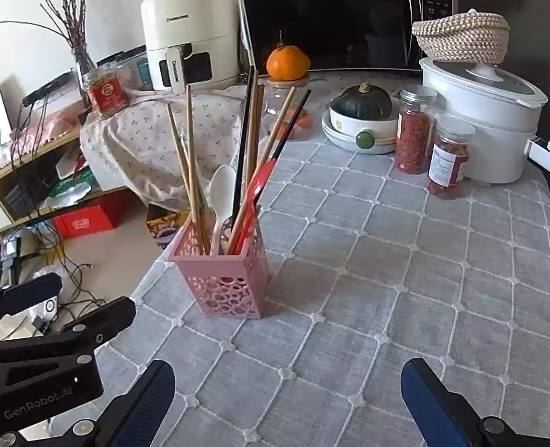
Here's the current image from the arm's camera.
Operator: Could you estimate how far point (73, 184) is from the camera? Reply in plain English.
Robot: Roughly 32.2 inches.
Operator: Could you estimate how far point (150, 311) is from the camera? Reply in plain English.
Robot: Roughly 13.7 inches.
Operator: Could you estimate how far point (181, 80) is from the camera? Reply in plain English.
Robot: Roughly 24.5 inches.
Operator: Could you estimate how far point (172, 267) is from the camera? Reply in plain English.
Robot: Roughly 15.7 inches.
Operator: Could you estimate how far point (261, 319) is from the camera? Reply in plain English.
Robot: Roughly 12.6 inches.
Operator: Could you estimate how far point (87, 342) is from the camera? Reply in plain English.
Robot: Roughly 4.6 inches.
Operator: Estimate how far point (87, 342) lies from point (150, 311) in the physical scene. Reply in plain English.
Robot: ~9.7 inches
